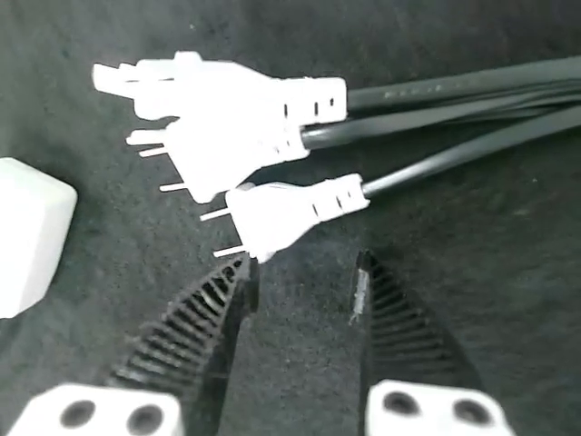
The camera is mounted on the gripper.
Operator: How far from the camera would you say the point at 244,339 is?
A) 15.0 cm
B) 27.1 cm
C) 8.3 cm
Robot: A
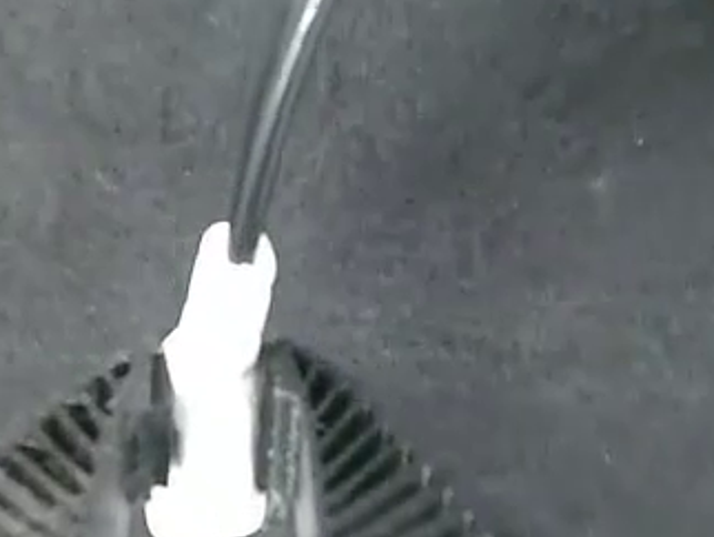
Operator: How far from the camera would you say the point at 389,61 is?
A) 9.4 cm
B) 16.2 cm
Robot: B
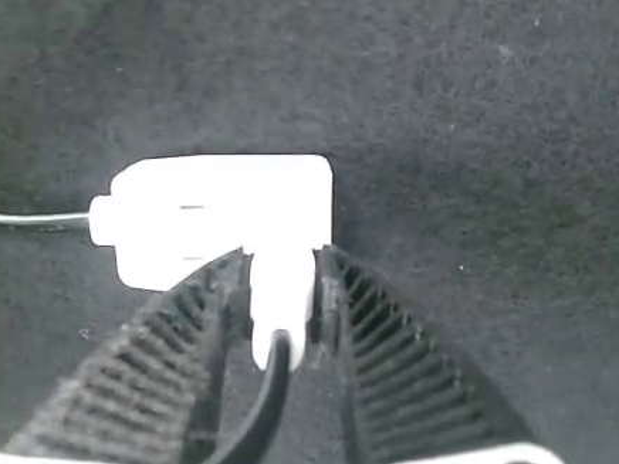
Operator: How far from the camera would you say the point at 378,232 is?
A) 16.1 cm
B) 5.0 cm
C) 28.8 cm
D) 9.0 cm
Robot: A
